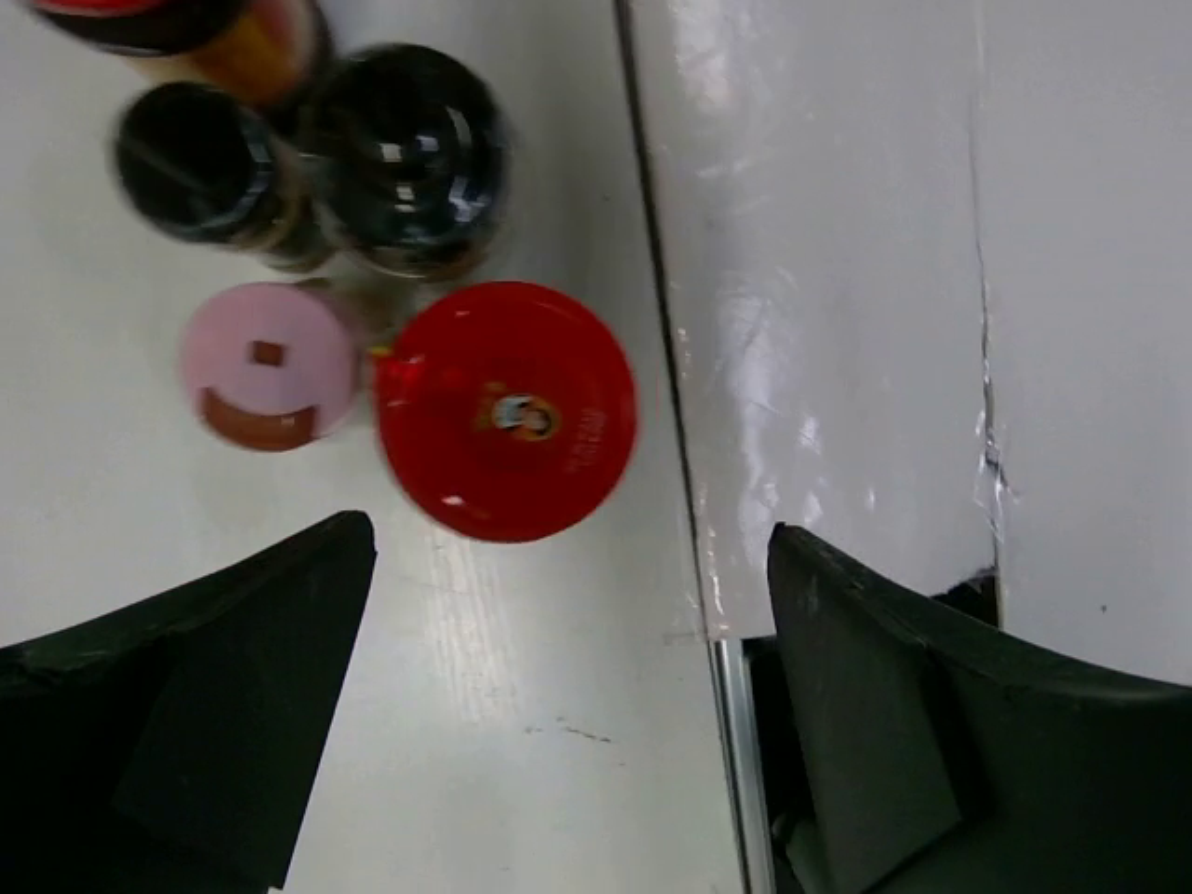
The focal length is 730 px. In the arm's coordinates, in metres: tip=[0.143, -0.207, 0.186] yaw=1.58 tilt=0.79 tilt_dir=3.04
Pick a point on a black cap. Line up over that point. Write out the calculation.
Black cap: pixel (403, 131)
Where the gripper would land: (555, 504)
Error right in the picture ≈ -0.039 m
Error up in the picture ≈ 0.095 m
Picture right, in the arm's axes = (cos(yaw), sin(yaw)) = (cos(1.58), sin(1.58)) = (-0.009, 1.000)
Picture up, in the arm's axes = (-sin(yaw), cos(yaw)) = (-1.000, -0.009)
Move = error right * picture right + error up * picture up = -0.039 * (-0.009, 1.000) + 0.095 * (-1.000, -0.009) = (-0.095, -0.040) m
Goal = tip + move = (0.143, -0.207) + (-0.095, -0.040) = (0.048, -0.247) m
Distance to move = sqrt((-0.095)^2 + (-0.040)^2) = 0.103 m
Already lined up (within 0.02 m)? 0.103 >= 0.02, so no
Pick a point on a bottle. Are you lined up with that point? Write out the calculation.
Bottle: pixel (205, 168)
Where the gripper would land: (555, 504)
Error right in the picture ≈ -0.091 m
Error up in the picture ≈ 0.086 m
Picture right, in the arm's axes = (cos(yaw), sin(yaw)) = (cos(1.58), sin(1.58)) = (-0.009, 1.000)
Picture up, in the arm's axes = (-sin(yaw), cos(yaw)) = (-1.000, -0.009)
Move = error right * picture right + error up * picture up = -0.091 * (-0.009, 1.000) + 0.086 * (-1.000, -0.009) = (-0.085, -0.092) m
Goal = tip + move = (0.143, -0.207) + (-0.085, -0.092) = (0.058, -0.299) m
Distance to move = sqrt((-0.085)^2 + (-0.092)^2) = 0.125 m
Lined up (within 0.02 m)? 0.125 >= 0.02, so no
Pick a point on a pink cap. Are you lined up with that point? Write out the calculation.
Pink cap: pixel (270, 358)
Where the gripper would land: (555, 504)
Error right in the picture ≈ -0.077 m
Error up in the picture ≈ 0.037 m
Picture right, in the arm's axes = (cos(yaw), sin(yaw)) = (cos(1.58), sin(1.58)) = (-0.009, 1.000)
Picture up, in the arm's axes = (-sin(yaw), cos(yaw)) = (-1.000, -0.009)
Move = error right * picture right + error up * picture up = -0.077 * (-0.009, 1.000) + 0.037 * (-1.000, -0.009) = (-0.036, -0.077) m
Goal = tip + move = (0.143, -0.207) + (-0.036, -0.077) = (0.107, -0.284) m
Distance to move = sqrt((-0.036)^2 + (-0.077)^2) = 0.085 m
Lined up (within 0.02 m)? 0.085 >= 0.02, so no
